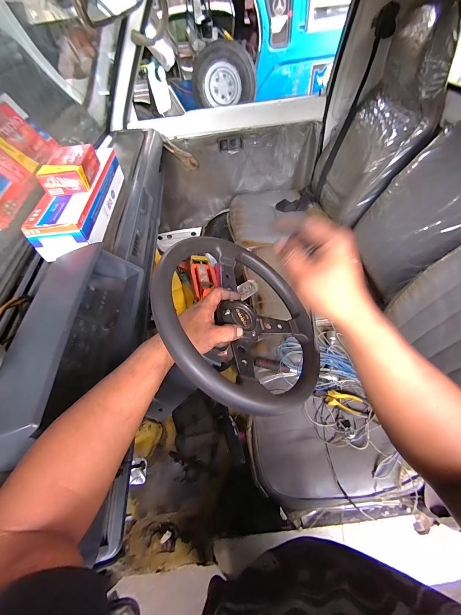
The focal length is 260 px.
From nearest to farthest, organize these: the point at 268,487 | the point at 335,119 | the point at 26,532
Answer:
the point at 26,532 → the point at 268,487 → the point at 335,119

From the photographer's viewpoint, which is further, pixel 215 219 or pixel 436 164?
pixel 215 219

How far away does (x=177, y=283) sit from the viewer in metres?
1.219

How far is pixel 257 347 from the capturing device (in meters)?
0.807

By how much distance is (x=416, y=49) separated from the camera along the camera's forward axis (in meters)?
0.771

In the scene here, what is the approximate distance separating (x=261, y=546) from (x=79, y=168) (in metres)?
1.020

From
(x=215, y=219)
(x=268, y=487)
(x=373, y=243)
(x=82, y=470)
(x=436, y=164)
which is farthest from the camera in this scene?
(x=215, y=219)

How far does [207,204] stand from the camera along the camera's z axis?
1.451 meters

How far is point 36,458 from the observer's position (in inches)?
10.11

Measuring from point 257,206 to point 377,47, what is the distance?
717 mm

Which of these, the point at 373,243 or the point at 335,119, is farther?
the point at 335,119

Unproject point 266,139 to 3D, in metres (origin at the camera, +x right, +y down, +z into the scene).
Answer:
(0.177, -0.827, 1.255)

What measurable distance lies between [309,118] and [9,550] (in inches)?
62.13

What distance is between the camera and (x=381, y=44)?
934mm

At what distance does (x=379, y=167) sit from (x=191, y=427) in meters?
1.197

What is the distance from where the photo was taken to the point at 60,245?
577 millimetres

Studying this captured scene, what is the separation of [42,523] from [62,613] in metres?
0.077

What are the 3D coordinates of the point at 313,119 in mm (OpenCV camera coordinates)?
(390, -884, 1200)

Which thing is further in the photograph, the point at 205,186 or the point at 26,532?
the point at 205,186

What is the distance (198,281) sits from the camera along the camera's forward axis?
1251 mm

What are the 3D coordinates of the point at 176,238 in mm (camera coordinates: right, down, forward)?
(-357, -455, 1687)

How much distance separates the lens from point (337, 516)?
64.5 centimetres

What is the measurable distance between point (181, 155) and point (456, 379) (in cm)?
133.9
